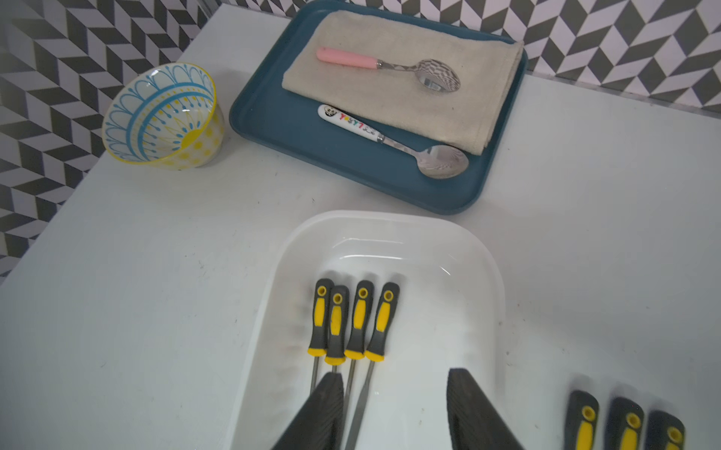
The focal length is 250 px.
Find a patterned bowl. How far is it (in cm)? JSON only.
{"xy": [163, 128], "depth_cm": 32.6}
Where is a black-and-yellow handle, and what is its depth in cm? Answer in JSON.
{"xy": [389, 294], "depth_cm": 22.5}
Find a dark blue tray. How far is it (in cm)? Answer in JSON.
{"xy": [274, 117], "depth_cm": 31.6}
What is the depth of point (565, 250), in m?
0.24
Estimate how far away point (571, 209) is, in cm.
25.3
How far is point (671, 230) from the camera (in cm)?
23.9
